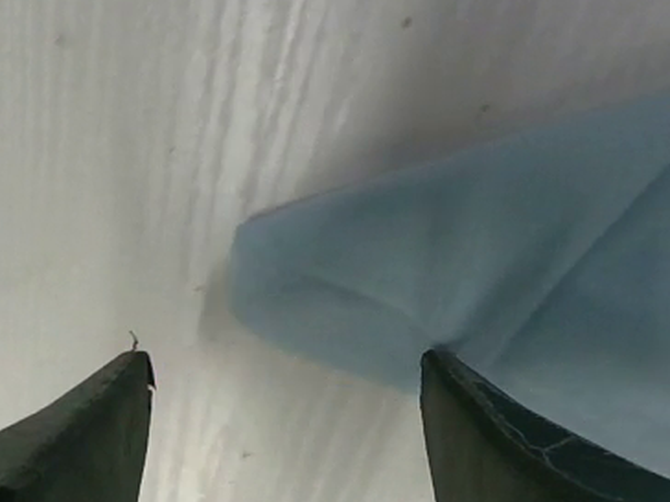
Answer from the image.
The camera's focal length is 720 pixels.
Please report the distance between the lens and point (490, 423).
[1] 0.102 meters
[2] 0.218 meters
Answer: 1
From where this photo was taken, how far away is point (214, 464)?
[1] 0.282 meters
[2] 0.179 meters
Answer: 2
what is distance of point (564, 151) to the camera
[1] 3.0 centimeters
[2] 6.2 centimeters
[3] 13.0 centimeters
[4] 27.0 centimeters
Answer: 3
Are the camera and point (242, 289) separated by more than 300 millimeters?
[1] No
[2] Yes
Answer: 1
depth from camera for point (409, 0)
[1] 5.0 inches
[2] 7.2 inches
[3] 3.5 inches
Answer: 1
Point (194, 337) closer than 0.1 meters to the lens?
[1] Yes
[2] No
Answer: 2
